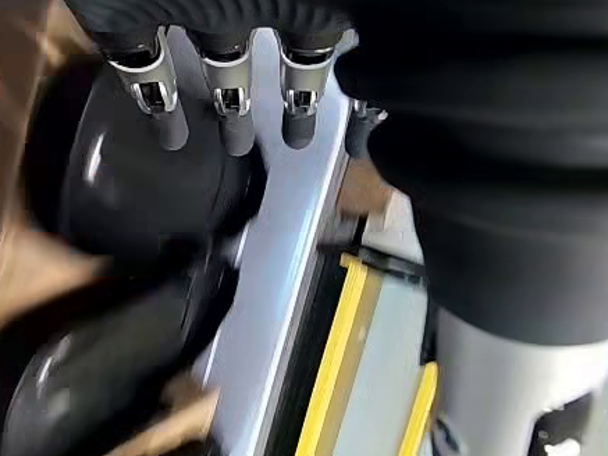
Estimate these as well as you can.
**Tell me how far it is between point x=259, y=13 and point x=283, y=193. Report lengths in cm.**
Approximately 43.9 centimeters

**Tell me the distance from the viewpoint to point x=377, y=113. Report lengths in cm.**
Approximately 15.0 centimeters

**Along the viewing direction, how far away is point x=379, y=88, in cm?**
Approximately 6.5 centimeters

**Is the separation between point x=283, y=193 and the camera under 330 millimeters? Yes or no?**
No

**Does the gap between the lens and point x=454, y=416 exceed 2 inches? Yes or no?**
Yes

